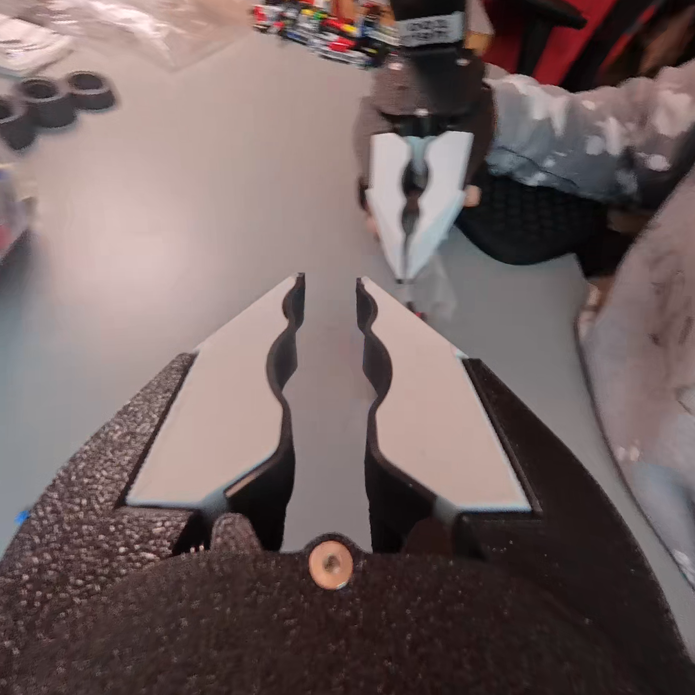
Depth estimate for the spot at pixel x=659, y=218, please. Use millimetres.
About 307 mm
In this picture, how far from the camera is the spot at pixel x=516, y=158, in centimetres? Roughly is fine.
About 35 cm
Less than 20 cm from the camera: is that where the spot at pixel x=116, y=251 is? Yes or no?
No
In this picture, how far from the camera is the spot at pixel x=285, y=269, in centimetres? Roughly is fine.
About 29 cm
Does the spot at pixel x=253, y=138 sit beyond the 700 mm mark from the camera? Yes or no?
No
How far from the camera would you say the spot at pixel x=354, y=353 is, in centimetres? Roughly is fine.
About 27 cm
